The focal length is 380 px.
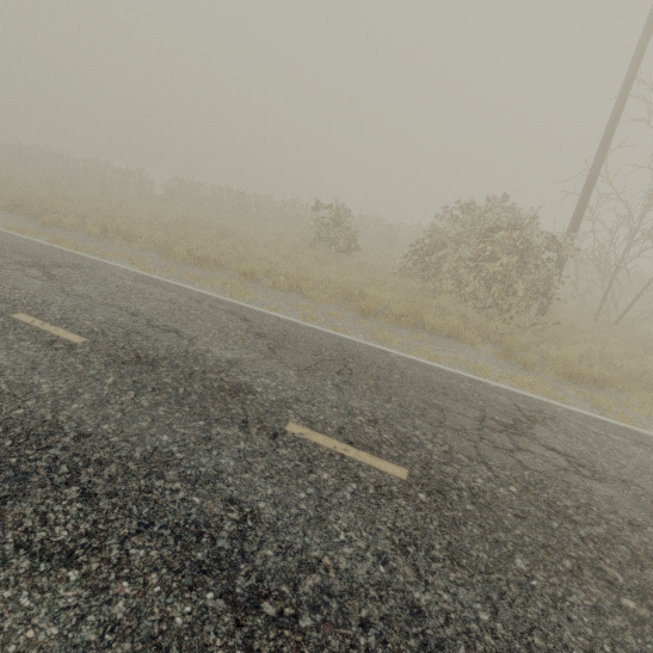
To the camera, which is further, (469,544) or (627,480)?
(627,480)

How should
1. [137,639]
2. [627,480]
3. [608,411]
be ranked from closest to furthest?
[137,639] < [627,480] < [608,411]

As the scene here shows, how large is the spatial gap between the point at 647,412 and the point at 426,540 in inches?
263

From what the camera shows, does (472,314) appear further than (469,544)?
Yes

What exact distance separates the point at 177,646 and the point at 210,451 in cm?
176

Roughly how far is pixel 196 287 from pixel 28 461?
6516 millimetres

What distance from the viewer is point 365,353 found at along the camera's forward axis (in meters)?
7.47

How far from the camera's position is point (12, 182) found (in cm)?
1891

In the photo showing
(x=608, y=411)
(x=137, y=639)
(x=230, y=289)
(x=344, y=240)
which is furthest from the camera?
(x=344, y=240)

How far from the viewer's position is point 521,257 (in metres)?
10.4

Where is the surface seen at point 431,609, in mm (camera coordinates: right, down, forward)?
(806, 2188, 3161)

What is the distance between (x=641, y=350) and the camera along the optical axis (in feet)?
37.4

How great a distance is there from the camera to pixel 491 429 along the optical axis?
5.78 meters

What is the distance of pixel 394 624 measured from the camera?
9.85 ft

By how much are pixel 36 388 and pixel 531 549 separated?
5.68 metres

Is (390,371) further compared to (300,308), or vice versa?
(300,308)

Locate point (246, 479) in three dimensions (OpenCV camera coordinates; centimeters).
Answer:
(-82, 154, 393)

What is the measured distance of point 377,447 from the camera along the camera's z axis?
482 centimetres

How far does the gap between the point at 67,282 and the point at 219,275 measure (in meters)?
4.11

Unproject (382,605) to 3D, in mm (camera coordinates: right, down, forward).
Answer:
(421, 2138, 3105)

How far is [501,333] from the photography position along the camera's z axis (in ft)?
34.4
